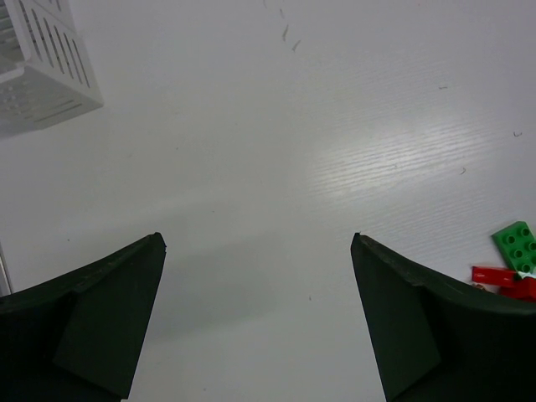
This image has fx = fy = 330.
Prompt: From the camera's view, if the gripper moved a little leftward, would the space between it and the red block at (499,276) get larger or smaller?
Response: larger

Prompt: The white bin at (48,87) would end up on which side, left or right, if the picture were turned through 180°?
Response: right

